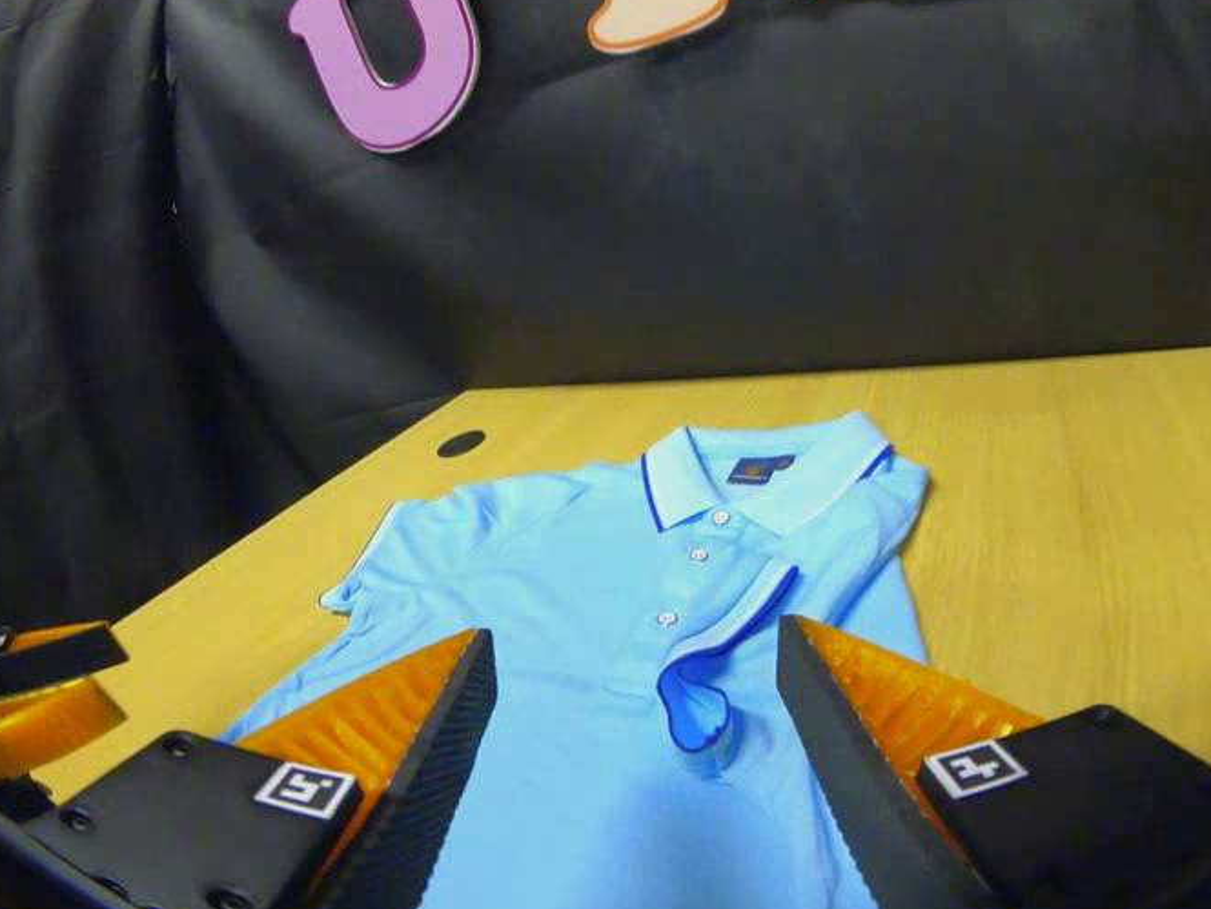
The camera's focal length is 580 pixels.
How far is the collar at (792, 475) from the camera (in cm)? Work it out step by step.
Actual size: about 14.9 cm
Edges: (645, 488), (874, 469)
Apparent size = sqrt((874 - 645)^2 + (488 - 469)^2) = 230 px
Depth = focal length * actual size / apparent size = 580 * 14.9 / 230 = 37.6 cm
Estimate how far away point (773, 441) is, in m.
0.405
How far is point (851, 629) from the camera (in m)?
0.220
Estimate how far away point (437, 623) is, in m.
0.301
